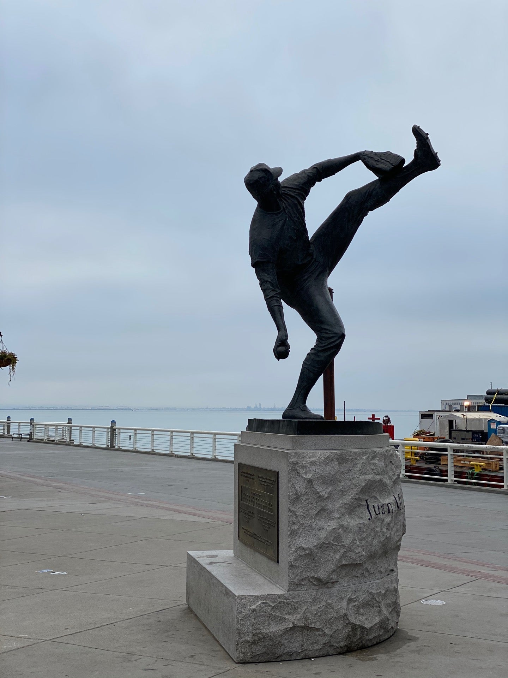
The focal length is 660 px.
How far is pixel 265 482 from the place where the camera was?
5398mm

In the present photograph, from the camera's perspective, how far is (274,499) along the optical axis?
516 cm

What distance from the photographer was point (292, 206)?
6.00m

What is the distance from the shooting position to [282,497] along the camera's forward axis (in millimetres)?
5023

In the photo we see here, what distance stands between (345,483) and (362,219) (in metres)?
2.58

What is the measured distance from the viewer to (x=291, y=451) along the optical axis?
5.00m

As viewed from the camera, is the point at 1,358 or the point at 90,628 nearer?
the point at 90,628

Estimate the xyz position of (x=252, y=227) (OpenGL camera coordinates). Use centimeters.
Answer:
(-1, 102, -605)

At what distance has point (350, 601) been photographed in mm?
4980

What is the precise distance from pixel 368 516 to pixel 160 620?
2.06 m

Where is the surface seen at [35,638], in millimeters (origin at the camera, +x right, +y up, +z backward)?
(-1708, -2339, -5152)

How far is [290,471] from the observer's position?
4934 mm

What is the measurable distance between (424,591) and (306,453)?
2694 millimetres

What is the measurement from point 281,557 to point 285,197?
123 inches

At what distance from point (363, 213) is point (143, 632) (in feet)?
13.5

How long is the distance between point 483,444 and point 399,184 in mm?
18117

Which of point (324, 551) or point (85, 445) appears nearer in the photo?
point (324, 551)

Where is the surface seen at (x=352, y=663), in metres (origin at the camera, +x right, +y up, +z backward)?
(0.71, -2.31, -4.71)

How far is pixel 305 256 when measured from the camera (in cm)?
603

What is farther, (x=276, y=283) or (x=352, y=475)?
(x=276, y=283)

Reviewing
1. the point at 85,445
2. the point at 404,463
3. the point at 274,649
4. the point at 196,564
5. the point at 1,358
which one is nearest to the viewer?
the point at 274,649

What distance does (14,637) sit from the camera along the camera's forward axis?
5191 millimetres

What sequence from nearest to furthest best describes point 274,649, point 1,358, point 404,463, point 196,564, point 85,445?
1. point 274,649
2. point 196,564
3. point 404,463
4. point 1,358
5. point 85,445
